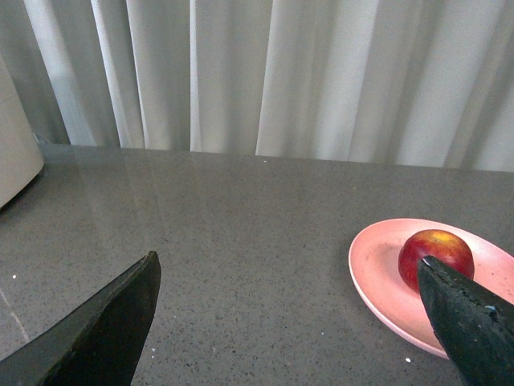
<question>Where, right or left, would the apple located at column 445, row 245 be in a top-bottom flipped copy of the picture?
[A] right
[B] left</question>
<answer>[A]</answer>
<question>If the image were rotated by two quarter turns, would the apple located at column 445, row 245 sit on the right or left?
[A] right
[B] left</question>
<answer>[B]</answer>
